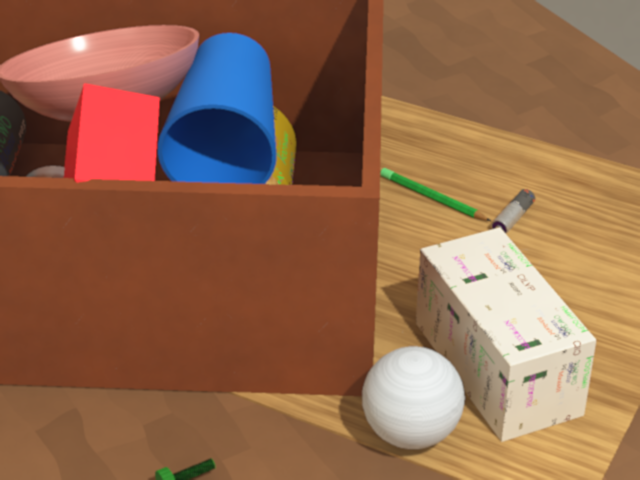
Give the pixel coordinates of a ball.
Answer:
(413,397)

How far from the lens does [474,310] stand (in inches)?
38.63

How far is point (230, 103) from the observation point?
100.4cm

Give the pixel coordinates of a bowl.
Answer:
[97,60]

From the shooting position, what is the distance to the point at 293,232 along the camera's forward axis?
0.93 metres

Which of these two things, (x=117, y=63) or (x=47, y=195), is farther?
(x=117, y=63)

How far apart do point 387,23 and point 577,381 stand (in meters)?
0.55

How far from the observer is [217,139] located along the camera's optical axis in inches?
42.97

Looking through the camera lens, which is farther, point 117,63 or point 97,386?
point 117,63

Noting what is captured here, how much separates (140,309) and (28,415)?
0.11 metres

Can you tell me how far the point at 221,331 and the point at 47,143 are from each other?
1.125 feet

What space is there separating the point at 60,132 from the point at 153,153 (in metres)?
0.31

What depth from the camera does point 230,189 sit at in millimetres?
918

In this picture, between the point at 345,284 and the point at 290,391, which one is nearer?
the point at 345,284

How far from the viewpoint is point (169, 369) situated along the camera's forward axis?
100.9 cm

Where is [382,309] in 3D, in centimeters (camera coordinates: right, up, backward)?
(4.6, -5.1, -108.9)

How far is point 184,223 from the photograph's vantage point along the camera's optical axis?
0.93 metres

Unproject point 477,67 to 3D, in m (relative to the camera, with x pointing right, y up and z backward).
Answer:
(0.145, 0.159, -1.361)

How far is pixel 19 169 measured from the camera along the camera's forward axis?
1.22m
